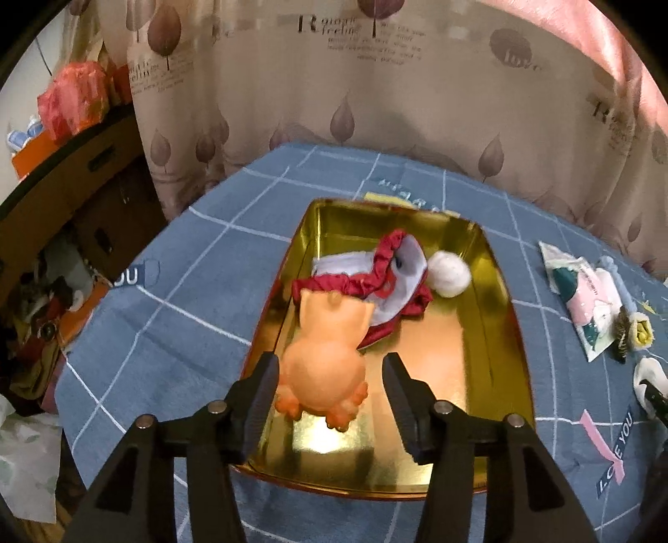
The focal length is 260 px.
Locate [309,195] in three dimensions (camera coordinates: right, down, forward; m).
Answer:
(-0.027, -0.127, 0.337)

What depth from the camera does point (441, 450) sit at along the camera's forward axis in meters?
0.057

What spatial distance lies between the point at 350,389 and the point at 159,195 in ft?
2.091

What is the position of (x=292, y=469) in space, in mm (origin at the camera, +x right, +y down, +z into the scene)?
(-24, 115, 132)

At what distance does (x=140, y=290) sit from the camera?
22.1 centimetres

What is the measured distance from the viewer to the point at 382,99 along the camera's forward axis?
1.143ft

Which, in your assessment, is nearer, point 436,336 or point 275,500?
point 275,500

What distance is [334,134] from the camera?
0.437 m

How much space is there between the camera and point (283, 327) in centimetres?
18.6

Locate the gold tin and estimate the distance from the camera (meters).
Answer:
(493, 293), 0.186 meters

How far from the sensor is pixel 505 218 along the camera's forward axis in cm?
32.0

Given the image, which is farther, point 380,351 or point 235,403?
point 380,351

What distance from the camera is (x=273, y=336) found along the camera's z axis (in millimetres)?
168

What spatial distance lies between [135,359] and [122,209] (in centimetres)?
63.1

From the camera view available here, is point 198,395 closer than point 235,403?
No

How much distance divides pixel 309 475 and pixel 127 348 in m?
0.193

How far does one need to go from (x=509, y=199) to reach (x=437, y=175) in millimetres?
146

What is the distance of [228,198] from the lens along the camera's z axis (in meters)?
0.323
